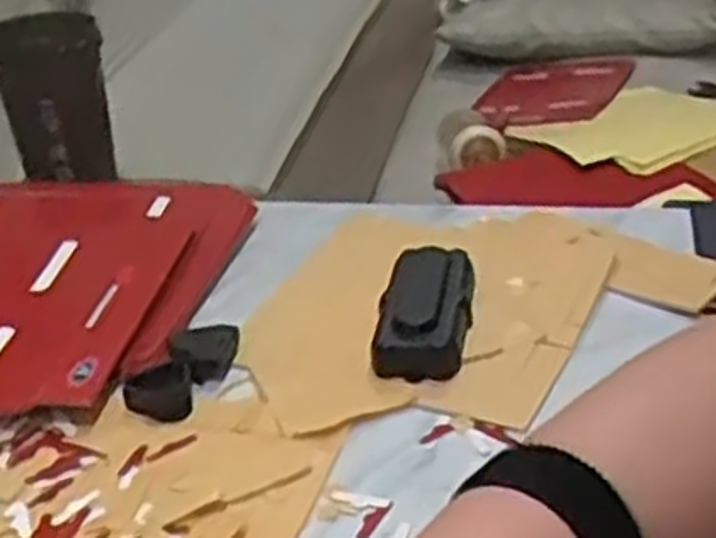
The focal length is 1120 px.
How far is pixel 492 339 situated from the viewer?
637 millimetres

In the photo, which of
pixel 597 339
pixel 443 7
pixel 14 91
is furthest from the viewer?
pixel 443 7

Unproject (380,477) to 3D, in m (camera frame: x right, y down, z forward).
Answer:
(0.011, 0.104, 0.557)

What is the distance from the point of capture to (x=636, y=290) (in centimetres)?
67.8

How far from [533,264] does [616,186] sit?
0.585 m

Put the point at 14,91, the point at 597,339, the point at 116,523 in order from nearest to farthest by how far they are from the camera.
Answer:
the point at 116,523, the point at 597,339, the point at 14,91

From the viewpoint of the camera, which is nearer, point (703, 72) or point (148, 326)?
point (148, 326)

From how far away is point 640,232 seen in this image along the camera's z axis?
75.3cm

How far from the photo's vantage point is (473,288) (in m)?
0.659

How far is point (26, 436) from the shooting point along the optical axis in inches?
23.90

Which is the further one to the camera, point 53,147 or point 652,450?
point 53,147

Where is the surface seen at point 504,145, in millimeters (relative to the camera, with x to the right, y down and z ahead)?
(175, -147, 1333)

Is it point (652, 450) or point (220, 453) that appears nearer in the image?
point (652, 450)

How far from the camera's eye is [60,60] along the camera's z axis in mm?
863

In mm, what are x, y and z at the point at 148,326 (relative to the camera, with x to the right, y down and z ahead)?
(-126, 35, 684)

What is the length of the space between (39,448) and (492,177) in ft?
2.477

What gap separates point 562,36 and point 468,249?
1.003m

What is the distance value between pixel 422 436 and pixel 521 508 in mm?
262

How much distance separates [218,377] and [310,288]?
0.086 m

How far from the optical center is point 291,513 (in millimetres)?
534

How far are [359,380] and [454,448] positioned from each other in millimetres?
75

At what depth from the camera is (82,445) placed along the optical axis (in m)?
0.597

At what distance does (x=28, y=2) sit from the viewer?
3.418ft
